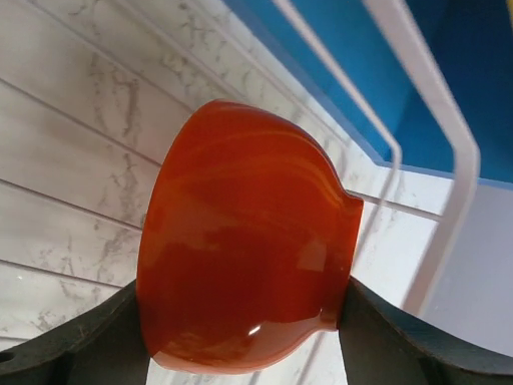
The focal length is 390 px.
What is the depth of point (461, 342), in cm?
8.2
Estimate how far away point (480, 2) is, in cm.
30.3
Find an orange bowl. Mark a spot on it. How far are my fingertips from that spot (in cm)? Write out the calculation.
Where the fingertips would meet: pixel (245, 281), depth ≈ 14.9 cm
Orange bowl: pixel (233, 236), depth ≈ 11.0 cm
Forward = object depth − fingertip depth = 11.0 − 14.9 = -3.9 cm
Right of the fingertips ≈ -0.3 cm
Down from the fingertips ≈ -1.8 cm
Straight-line distance = √(forward² + right² + down²) = √((-3.9)² + (-0.3)² + (-1.8)²) = 4.3 cm
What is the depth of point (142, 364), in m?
0.122
